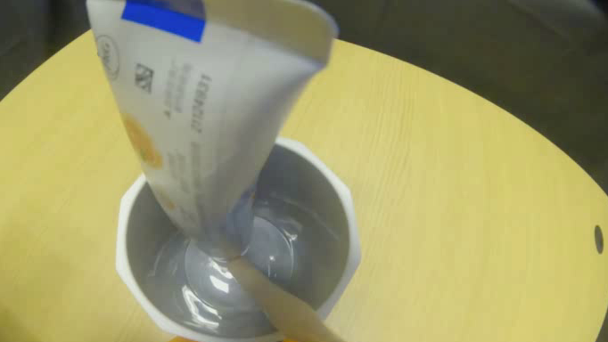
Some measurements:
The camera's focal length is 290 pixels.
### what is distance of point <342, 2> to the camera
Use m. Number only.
0.420

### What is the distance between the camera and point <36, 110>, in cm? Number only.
23.9

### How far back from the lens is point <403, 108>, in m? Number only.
0.303

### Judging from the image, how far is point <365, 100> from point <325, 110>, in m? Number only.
0.054

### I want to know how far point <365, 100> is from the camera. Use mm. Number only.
301

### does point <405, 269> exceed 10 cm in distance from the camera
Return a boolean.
True

